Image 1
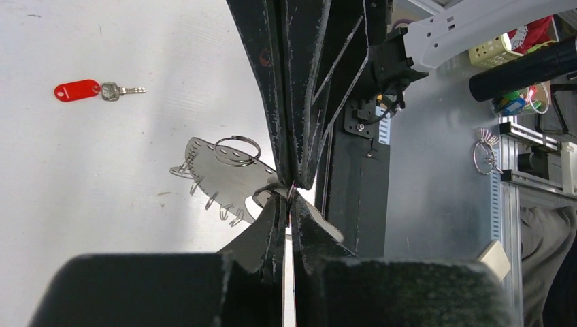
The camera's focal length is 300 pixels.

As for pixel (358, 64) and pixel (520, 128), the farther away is pixel (520, 128).
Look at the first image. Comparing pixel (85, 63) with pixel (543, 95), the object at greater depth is pixel (543, 95).
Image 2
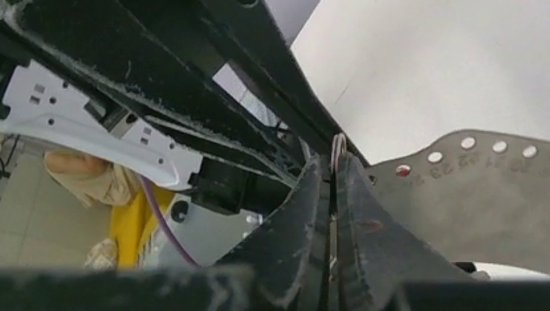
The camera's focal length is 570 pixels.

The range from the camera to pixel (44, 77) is 21 inches.
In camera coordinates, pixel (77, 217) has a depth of 127 inches.
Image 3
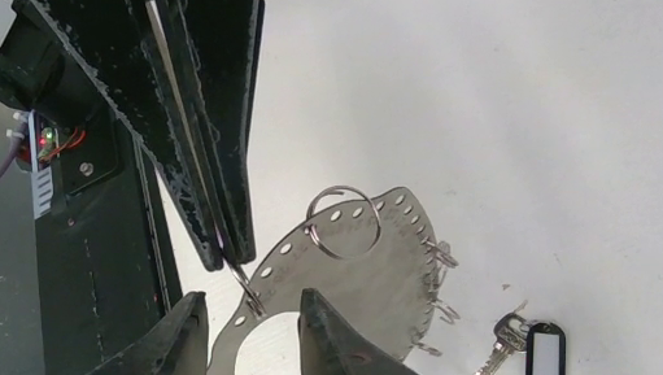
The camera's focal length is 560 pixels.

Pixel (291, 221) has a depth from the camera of 18 inches.
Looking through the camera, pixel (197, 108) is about 5 inches away.
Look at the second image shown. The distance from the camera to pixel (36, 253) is 119 inches.
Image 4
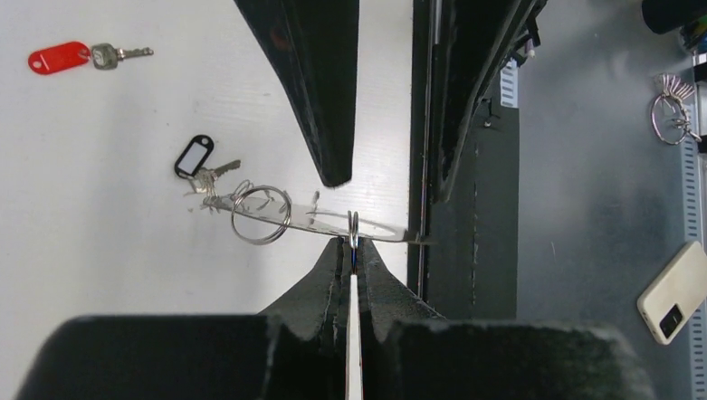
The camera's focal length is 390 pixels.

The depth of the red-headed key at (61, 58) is 14 inches.
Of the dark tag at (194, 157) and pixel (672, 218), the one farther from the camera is pixel (672, 218).
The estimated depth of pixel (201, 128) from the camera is 15 inches.
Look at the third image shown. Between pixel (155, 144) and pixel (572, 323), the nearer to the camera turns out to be pixel (155, 144).
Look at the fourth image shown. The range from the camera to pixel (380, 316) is 3 inches.
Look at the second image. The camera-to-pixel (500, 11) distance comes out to 18 inches.
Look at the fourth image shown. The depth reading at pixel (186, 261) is 15 inches.
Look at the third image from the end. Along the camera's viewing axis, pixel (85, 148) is 23 inches out.
